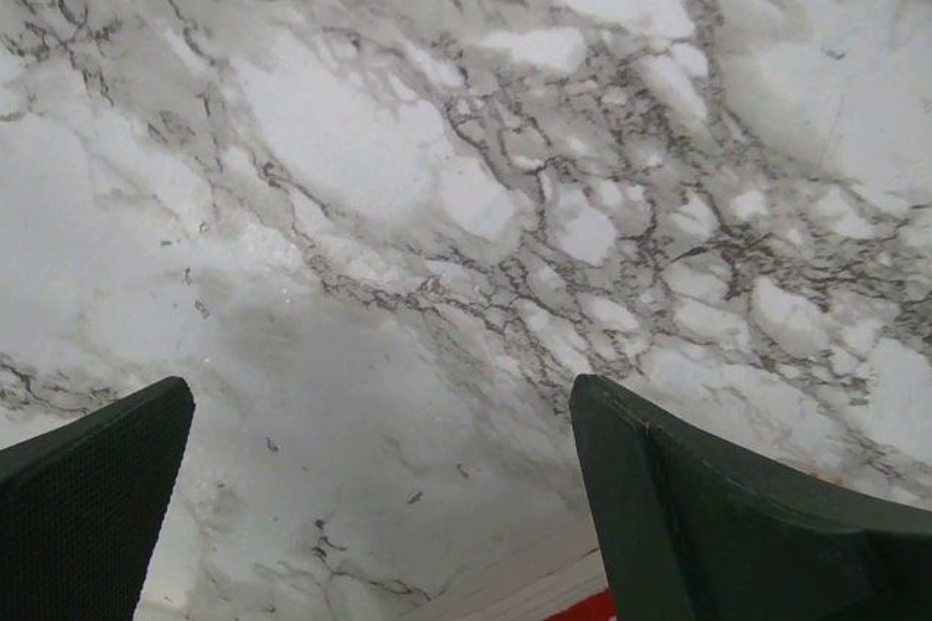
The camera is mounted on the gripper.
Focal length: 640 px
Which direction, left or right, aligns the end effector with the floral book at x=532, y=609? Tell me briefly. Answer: That's right.
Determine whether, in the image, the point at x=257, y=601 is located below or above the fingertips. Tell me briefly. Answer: The point at x=257, y=601 appears below the fingertips in the image.
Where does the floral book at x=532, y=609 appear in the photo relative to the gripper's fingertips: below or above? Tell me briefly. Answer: In the photo, the floral book at x=532, y=609 is below the gripper's fingertips.
